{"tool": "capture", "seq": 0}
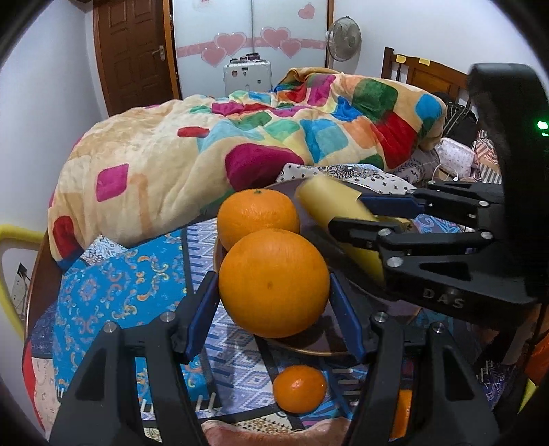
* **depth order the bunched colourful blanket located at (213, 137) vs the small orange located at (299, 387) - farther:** The bunched colourful blanket
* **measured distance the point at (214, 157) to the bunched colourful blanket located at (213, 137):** 6.7 cm
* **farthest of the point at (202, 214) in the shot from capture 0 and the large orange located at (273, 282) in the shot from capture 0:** The point at (202, 214) in the shot from capture 0
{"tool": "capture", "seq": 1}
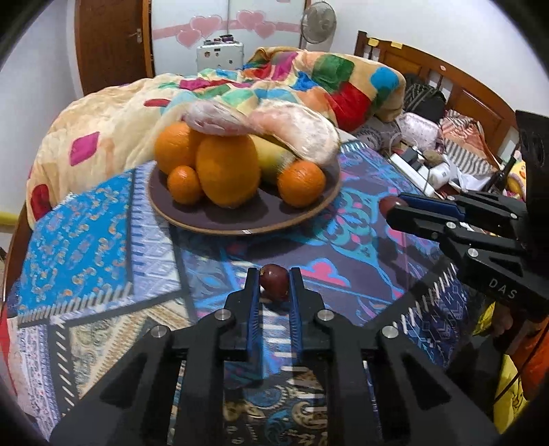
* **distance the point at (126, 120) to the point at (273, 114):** 41.0 cm
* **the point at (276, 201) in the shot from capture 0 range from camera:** 15.6 cm
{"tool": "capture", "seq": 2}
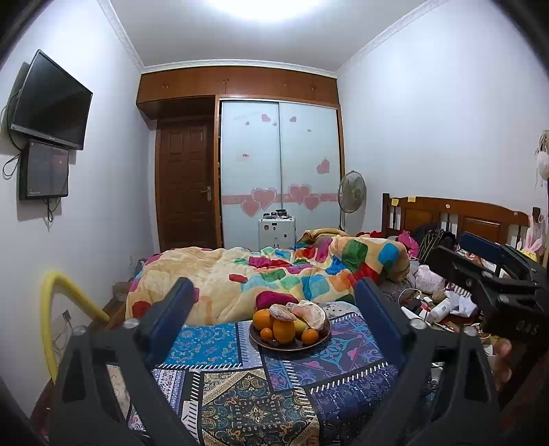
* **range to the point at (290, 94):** 222.1 cm
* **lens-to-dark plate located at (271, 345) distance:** 40.0 cm
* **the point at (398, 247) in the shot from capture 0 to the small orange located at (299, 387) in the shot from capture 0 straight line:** 9.4 cm
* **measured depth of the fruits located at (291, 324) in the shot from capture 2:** 41.2 cm
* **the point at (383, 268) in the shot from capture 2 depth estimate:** 78.6 cm
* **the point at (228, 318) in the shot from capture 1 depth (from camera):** 7.5 cm
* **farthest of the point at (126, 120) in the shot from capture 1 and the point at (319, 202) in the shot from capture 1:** The point at (126, 120) in the shot from capture 1
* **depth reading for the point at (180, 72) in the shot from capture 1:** 138.2 cm
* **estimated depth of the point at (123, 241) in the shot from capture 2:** 173.2 cm
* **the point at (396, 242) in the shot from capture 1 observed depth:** 16.8 cm
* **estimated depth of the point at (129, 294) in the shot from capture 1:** 12.3 cm
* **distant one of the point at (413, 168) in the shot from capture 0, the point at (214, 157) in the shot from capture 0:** The point at (413, 168) in the shot from capture 0
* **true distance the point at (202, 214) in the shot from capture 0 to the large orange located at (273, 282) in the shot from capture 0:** 30.7 cm
